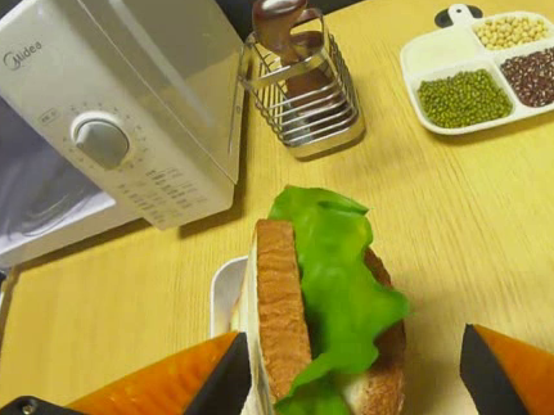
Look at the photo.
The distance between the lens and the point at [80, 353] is 362 mm.
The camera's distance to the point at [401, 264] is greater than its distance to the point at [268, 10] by 65 mm.
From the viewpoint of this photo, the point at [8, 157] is 590 mm away.
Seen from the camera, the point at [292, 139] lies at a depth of 337 mm.
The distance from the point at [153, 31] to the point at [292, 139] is 154 mm.
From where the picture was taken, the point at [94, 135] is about 267 mm away.
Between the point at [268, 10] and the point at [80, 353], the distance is 387 mm.
